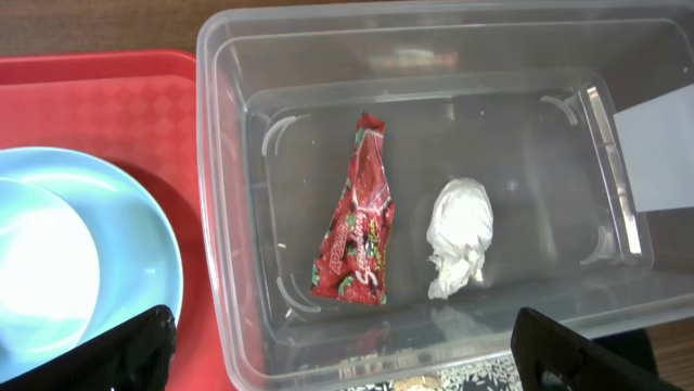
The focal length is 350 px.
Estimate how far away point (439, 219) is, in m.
0.25
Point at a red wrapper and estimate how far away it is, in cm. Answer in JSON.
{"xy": [358, 217], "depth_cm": 25.3}
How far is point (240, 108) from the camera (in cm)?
24.9
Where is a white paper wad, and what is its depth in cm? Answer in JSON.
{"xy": [461, 235], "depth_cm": 24.1}
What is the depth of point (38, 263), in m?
0.23
